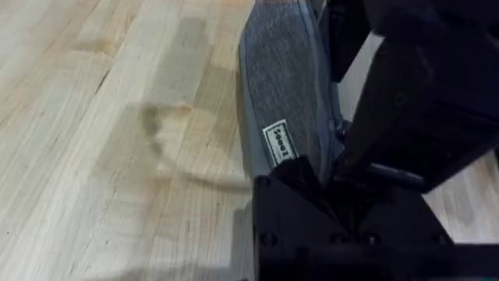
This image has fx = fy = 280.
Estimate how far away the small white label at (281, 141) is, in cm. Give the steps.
Actual span ≈ 1.9 cm
Opposite edges: (267, 146), (291, 138)
Apparent span = √((291 − 267)² + (146 − 138)²) = 25 px
Distance from the camera = focal length × actual span / apparent span = 280 × 1.9 / 25 = 21.3 cm
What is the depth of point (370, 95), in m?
0.11
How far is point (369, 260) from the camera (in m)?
0.10
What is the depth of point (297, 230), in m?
0.13
